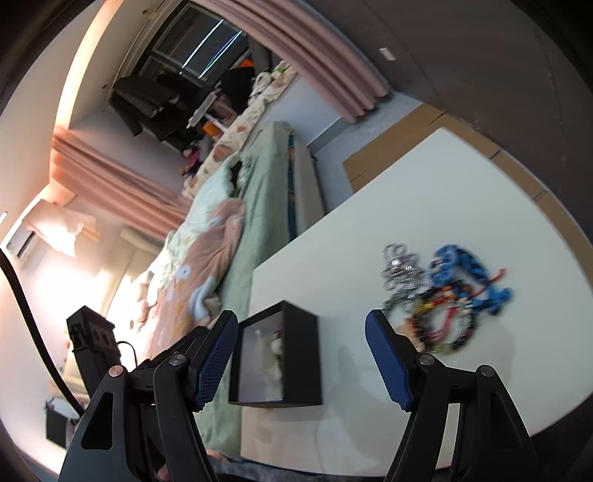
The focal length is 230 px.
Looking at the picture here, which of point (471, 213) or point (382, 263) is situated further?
point (382, 263)

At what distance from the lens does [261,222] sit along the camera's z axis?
0.620 meters

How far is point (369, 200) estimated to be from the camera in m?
0.301

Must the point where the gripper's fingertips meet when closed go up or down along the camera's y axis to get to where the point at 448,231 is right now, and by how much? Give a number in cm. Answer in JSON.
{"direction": "up", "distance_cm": 6.0}

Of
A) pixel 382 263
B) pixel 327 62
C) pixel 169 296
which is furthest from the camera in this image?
pixel 327 62

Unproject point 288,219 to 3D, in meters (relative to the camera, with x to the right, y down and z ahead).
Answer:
(-0.038, -0.116, 0.750)

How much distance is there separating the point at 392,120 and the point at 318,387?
143.2 centimetres

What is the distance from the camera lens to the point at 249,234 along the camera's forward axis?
0.609 metres

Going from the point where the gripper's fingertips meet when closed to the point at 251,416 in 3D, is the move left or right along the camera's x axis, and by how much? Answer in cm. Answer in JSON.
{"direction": "left", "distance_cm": 6.8}

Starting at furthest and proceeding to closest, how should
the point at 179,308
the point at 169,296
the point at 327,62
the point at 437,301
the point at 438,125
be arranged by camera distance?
the point at 327,62 > the point at 438,125 > the point at 169,296 > the point at 179,308 > the point at 437,301

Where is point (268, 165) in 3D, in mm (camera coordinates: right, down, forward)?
(-128, -365, 876)

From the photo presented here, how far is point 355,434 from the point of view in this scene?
0.510ft

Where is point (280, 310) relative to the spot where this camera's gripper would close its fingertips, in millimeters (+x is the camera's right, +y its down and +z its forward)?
(-22, 24, 116)

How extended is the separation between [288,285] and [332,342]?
135 mm

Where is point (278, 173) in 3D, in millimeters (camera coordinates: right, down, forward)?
(-84, -329, 886)

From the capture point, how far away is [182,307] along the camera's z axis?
19.67 inches

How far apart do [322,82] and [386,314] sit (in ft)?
4.912

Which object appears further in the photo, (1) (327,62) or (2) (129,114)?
(2) (129,114)

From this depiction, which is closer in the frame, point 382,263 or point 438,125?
point 382,263

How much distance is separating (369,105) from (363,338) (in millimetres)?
1582

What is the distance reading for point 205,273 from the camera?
22.91 inches

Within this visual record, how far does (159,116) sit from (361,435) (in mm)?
2547

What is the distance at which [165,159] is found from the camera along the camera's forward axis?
2.071 m

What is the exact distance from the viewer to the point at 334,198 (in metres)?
1.208

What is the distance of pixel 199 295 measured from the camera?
0.502 meters

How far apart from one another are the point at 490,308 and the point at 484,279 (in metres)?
0.026

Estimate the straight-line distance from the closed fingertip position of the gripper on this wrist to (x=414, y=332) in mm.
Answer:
109
